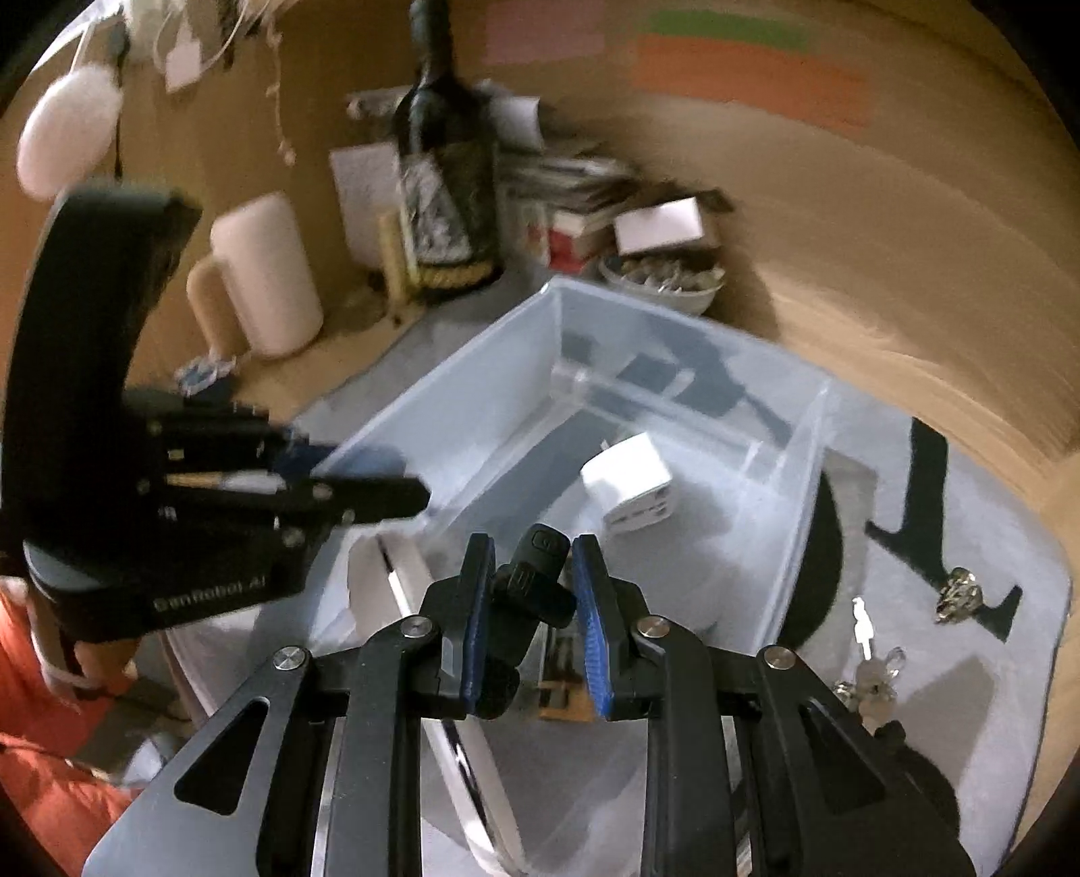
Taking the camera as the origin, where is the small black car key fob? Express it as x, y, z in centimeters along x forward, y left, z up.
[10.7, -0.2, -3.7]

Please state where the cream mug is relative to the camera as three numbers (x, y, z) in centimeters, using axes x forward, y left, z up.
[28.1, 22.4, 14.5]

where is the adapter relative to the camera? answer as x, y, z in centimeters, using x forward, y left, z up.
[17.2, -4.3, -1.8]

